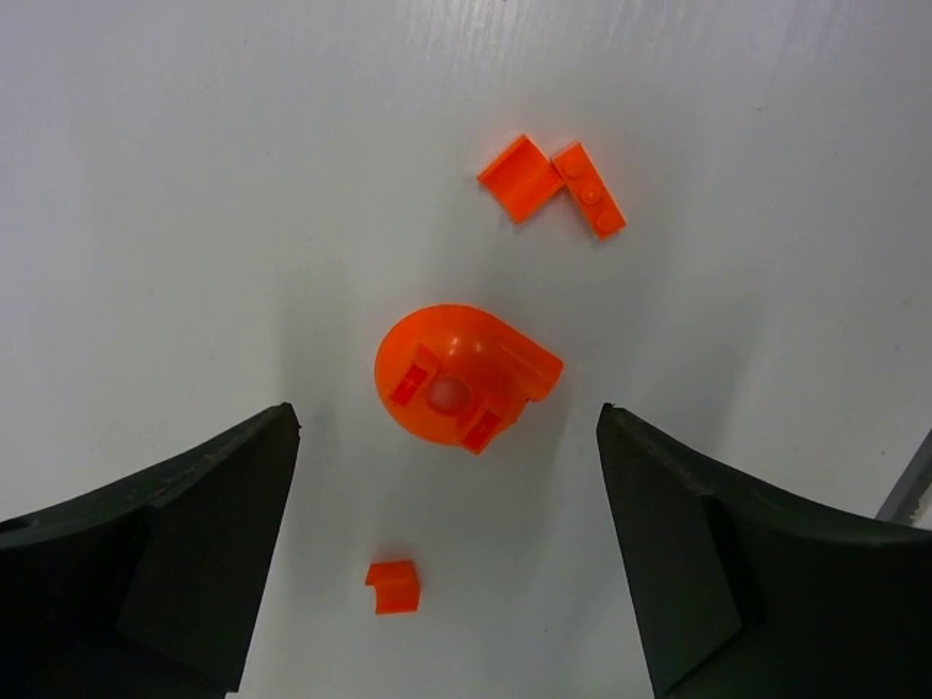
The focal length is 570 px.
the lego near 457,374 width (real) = 4.5 cm.
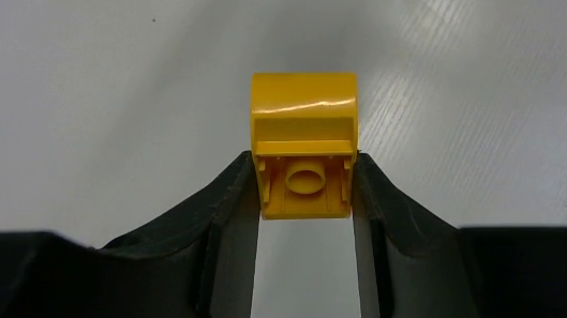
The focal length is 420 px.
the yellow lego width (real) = 3.1 cm.
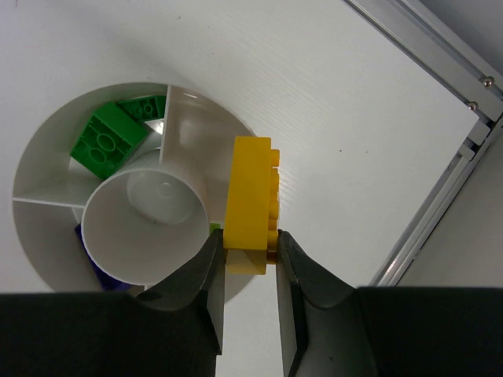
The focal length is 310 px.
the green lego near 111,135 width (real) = 3.4 cm.
